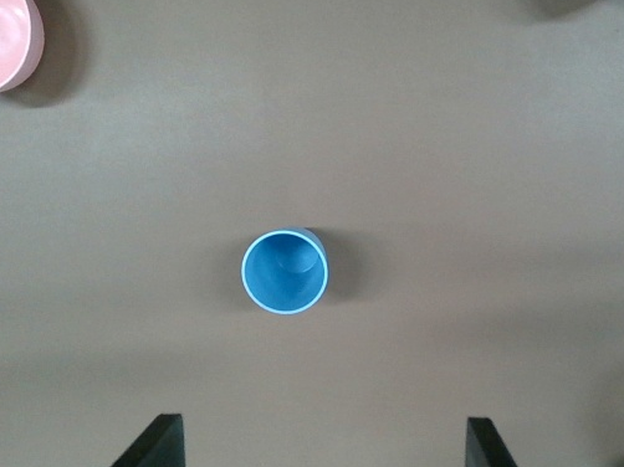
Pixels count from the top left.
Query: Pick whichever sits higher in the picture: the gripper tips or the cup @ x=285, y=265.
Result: the cup @ x=285, y=265
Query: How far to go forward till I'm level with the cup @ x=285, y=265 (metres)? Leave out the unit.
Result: 0.380
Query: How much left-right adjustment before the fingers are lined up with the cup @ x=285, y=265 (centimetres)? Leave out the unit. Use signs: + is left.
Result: 7.1
